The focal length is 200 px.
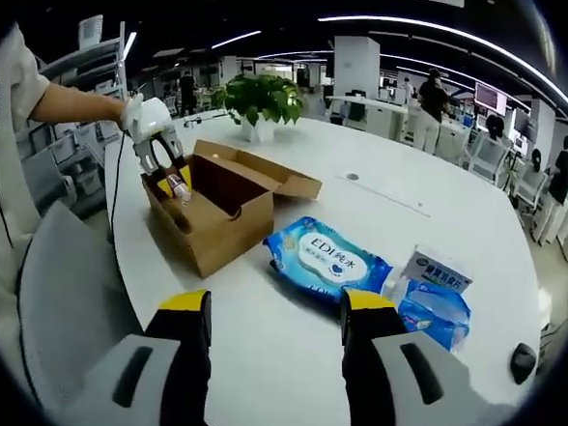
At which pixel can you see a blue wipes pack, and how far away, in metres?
[324, 262], 0.270 metres

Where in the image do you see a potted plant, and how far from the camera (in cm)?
(261, 95), 65.3 cm

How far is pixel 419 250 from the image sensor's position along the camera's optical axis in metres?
0.247

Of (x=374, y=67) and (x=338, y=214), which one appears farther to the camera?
(x=374, y=67)

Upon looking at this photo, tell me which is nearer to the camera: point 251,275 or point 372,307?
point 372,307

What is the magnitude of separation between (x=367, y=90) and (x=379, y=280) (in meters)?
5.558

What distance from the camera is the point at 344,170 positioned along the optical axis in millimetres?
587

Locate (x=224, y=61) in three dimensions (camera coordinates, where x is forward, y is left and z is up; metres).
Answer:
(5.062, 1.889, 4.917)

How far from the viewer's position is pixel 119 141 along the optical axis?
1093 millimetres

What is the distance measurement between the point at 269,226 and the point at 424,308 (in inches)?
10.72

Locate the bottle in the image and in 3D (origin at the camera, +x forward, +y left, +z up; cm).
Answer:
(181, 191), at (33.0, 18.3, 3.7)

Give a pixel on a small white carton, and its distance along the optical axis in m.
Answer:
(438, 272), 0.228 m

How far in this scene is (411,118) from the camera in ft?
7.131

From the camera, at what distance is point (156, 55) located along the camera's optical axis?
3868 millimetres

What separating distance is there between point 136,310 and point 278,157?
58.8cm

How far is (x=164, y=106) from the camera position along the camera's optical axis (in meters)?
0.254

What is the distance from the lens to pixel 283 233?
0.996 ft

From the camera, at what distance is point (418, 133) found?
2.069 metres

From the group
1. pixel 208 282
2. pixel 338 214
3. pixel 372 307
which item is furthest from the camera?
pixel 338 214

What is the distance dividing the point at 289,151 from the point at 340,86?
17.416 feet

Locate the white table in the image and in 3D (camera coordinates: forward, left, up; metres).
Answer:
(284,361), at (0.194, -0.003, -0.176)

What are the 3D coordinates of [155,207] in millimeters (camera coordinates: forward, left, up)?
(367, 270, 9)
